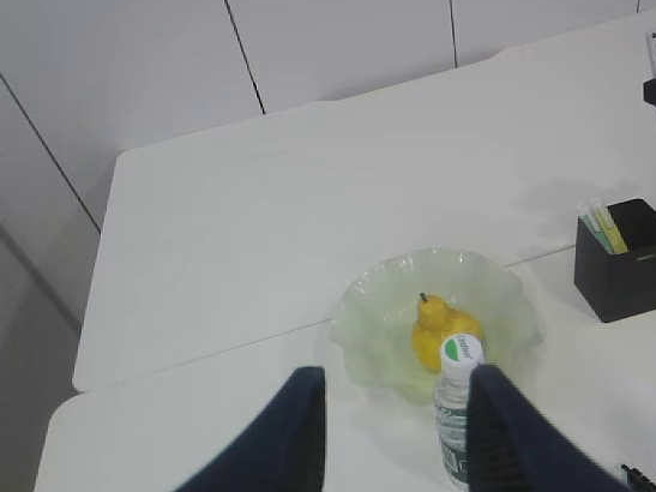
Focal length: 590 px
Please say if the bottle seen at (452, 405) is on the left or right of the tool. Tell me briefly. Right.
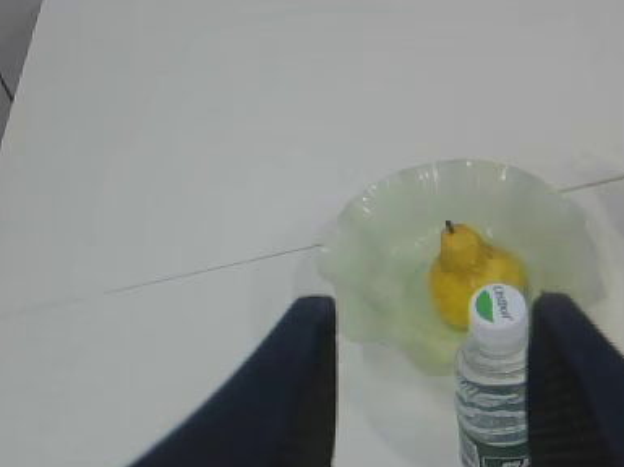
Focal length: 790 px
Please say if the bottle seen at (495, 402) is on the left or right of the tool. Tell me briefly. Right.
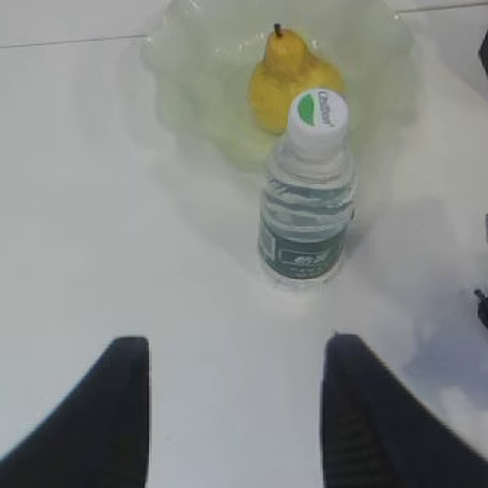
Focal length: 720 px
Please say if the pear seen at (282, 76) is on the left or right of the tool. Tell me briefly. Right.
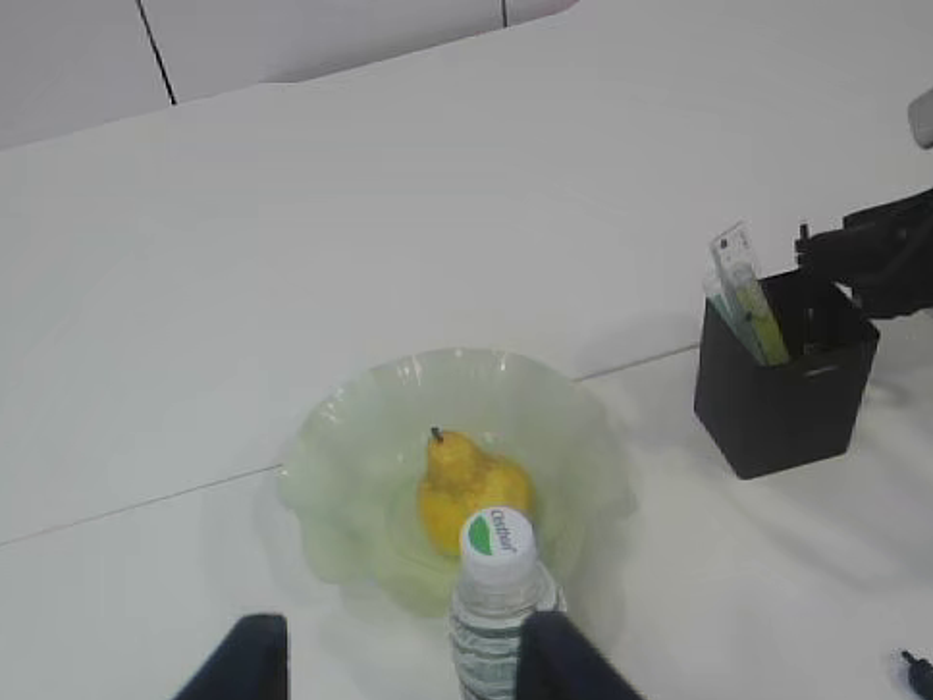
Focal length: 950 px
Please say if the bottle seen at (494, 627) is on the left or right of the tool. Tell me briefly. Right.
